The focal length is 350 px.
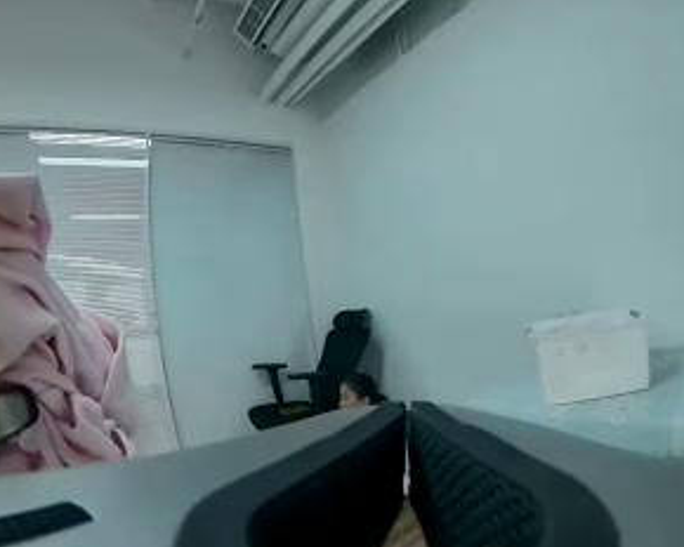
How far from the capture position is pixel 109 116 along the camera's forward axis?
208.8cm

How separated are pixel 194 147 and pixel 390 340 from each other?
6.150 feet

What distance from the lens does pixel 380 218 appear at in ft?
7.486

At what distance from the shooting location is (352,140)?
2486 millimetres

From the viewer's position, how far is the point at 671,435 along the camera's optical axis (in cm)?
55.0

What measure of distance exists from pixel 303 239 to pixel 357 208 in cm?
48.5

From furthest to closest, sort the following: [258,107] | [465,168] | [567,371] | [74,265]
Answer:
[258,107]
[74,265]
[465,168]
[567,371]

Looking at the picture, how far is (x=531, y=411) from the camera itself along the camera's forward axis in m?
0.937

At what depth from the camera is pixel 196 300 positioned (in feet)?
7.596

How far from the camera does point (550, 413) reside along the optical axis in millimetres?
872

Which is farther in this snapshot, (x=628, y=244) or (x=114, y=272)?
(x=114, y=272)

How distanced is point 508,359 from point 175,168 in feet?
7.641

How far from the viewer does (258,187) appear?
257.5cm

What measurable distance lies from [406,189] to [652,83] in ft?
4.592

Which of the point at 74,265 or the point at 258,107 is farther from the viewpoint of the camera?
the point at 258,107

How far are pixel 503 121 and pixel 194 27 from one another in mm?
2095

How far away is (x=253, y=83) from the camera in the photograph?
2573 millimetres

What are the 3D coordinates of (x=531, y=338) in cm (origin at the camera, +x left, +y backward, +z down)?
(-56.0, -97.4, 20.8)

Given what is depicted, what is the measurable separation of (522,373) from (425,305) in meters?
0.673

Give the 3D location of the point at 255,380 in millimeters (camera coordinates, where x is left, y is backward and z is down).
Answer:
(592, -2444, 732)

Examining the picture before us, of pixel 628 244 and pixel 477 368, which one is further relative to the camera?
pixel 477 368

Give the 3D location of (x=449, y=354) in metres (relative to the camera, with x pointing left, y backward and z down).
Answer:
(-0.575, -1.885, 0.456)

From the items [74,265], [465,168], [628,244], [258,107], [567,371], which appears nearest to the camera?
[567,371]
